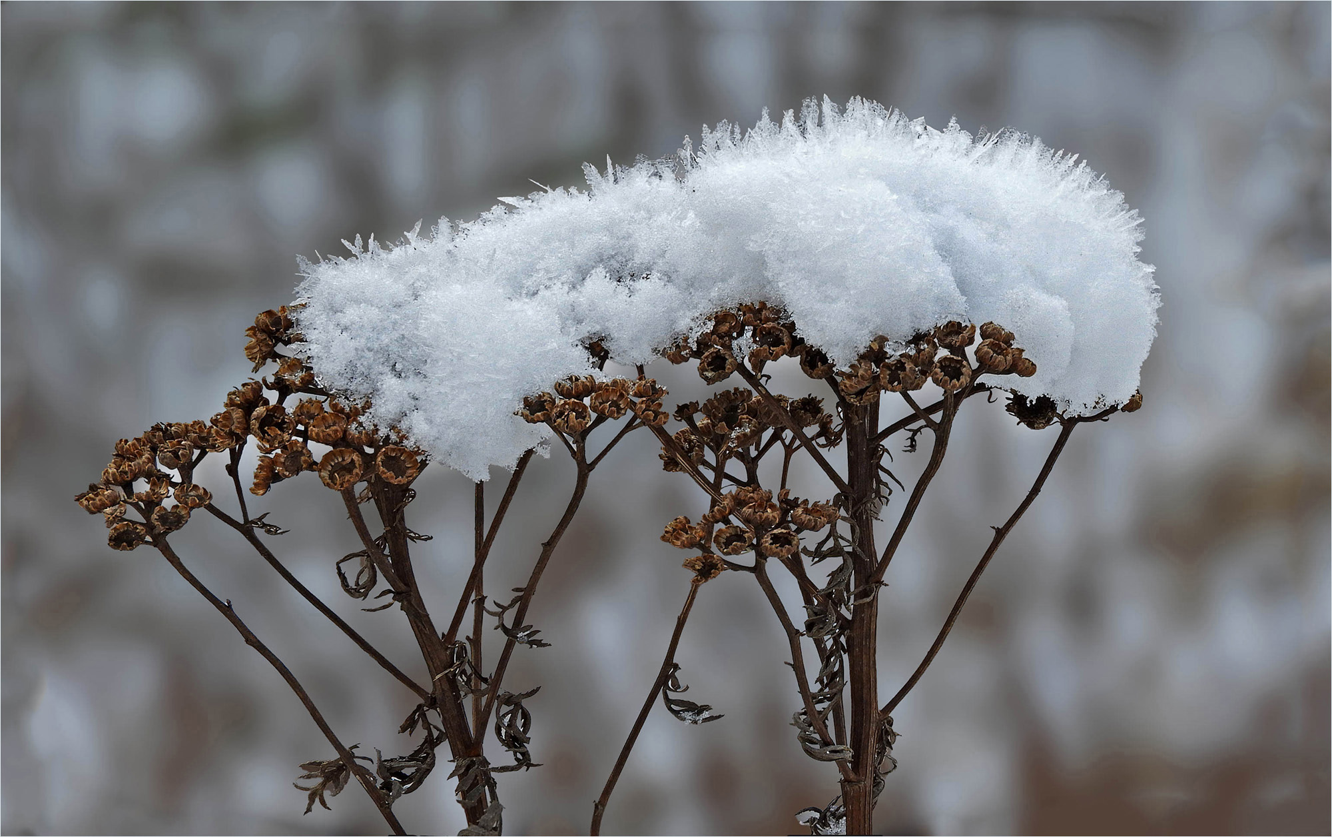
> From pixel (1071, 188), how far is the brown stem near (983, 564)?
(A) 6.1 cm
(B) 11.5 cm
A
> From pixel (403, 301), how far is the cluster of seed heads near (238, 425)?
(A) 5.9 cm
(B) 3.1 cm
B
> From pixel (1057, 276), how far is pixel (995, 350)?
2.2 cm
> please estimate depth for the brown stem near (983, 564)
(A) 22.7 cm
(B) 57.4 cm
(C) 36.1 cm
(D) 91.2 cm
A
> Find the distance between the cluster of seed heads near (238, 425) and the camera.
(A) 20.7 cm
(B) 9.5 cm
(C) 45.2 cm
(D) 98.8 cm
A
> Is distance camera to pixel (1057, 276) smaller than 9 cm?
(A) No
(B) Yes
A
